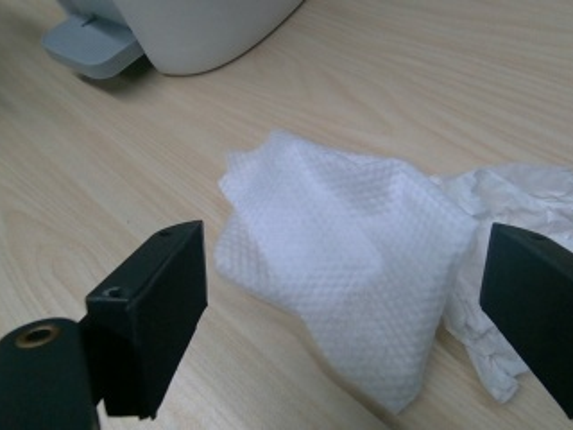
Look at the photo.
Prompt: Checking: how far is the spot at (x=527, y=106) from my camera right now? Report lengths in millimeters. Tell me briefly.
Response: Looks like 206 millimetres.

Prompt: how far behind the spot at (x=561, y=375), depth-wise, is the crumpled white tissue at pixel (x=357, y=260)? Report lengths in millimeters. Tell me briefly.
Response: The gap is 90 millimetres.

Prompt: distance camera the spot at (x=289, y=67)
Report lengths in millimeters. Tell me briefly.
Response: Approximately 255 millimetres.

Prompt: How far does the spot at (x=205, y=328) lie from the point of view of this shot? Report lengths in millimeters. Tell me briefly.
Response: I'd estimate 172 millimetres.

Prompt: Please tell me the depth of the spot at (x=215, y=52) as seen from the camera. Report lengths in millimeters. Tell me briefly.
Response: It's about 253 millimetres away.

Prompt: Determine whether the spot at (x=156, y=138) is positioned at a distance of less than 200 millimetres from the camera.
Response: Nope

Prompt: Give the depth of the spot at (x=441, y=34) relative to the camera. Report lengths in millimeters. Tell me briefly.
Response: Around 248 millimetres.

